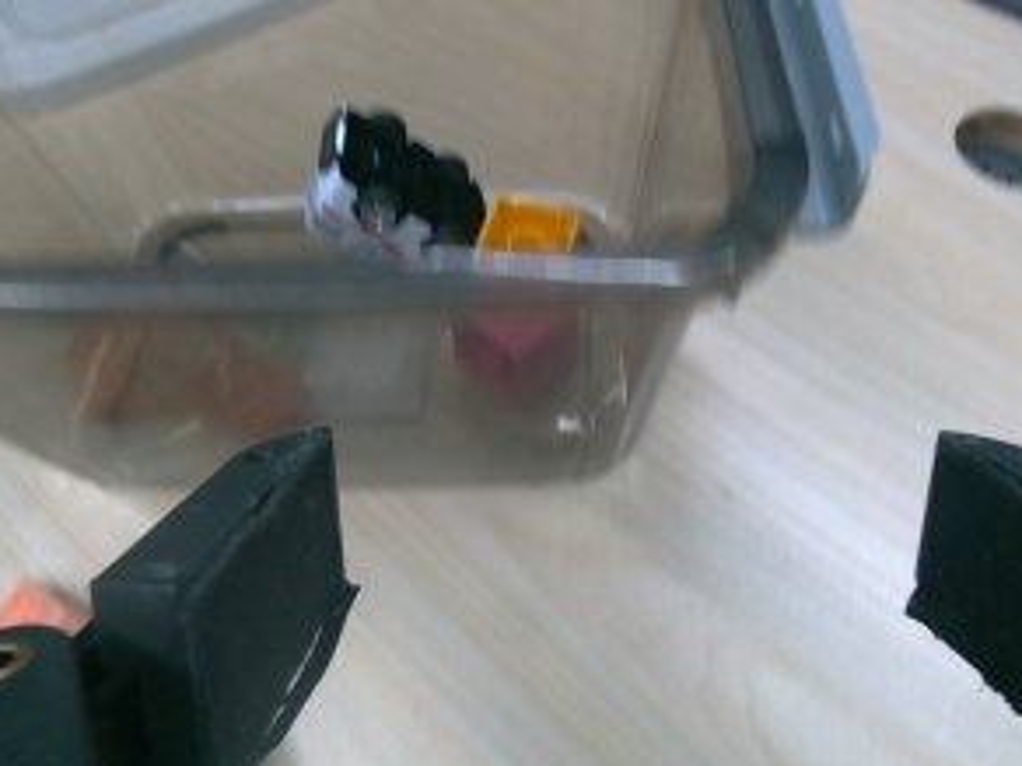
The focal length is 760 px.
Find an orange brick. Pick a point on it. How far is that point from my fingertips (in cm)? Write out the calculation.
Where the fingertips would meet: pixel (622, 463), depth: about 11.2 cm
Orange brick: pixel (530, 225), depth: about 27.6 cm
Forward = object depth - fingertip depth = 27.6 - 11.2 = 16.4 cm
Right of the fingertips: about -2.0 cm
Down from the fingertips: about -7.7 cm
Straight-line distance = sqrt(forward^2 + right^2 + down^2) = sqrt(16.4^2 + (-2.0)^2 + (-7.7)^2) = 18.2 cm
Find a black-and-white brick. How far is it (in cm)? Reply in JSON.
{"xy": [393, 180], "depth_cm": 25.7}
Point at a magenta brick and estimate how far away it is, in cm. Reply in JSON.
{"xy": [509, 348], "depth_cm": 16.9}
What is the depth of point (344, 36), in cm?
27.9
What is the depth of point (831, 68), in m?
0.17
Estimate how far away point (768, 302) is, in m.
0.29
